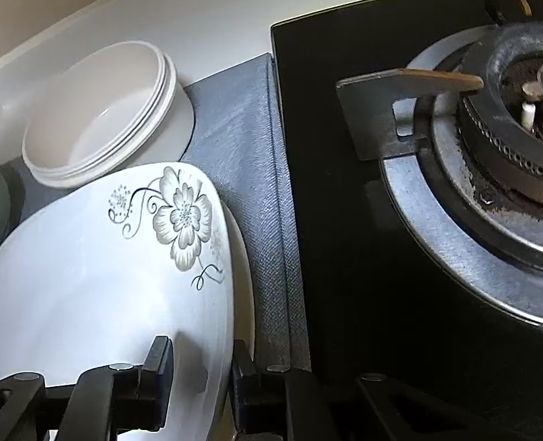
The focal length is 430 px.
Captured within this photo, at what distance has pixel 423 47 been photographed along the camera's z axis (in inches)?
10.45

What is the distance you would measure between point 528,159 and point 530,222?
0.033 metres

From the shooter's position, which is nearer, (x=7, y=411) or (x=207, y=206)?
(x=7, y=411)

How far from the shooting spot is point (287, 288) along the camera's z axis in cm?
19.0

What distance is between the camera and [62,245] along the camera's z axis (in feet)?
0.795

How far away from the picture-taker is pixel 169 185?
0.719 feet

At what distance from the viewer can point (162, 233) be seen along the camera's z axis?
21.1cm

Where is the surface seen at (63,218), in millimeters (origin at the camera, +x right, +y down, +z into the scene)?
(-128, -2, 245)

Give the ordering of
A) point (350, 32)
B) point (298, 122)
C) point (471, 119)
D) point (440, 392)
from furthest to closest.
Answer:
point (350, 32), point (298, 122), point (471, 119), point (440, 392)

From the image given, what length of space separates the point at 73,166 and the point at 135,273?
82mm

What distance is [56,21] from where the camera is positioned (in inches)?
15.53

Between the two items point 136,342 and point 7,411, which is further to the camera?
point 136,342

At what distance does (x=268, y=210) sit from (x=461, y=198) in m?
0.095

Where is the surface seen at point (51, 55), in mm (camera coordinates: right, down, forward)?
(-239, -192, 416)

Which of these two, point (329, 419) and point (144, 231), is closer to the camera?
point (329, 419)

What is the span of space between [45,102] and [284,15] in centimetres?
20.9

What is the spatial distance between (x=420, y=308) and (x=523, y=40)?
0.515 feet

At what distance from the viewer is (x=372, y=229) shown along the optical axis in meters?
0.209

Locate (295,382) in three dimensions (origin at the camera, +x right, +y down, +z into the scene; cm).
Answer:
(0.6, 3.5, 9.0)

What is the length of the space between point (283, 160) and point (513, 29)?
0.157m

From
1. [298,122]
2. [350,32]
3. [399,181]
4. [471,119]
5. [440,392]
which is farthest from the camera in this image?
[350,32]

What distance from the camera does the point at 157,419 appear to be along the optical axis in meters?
0.089

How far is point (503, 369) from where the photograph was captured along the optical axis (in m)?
0.155
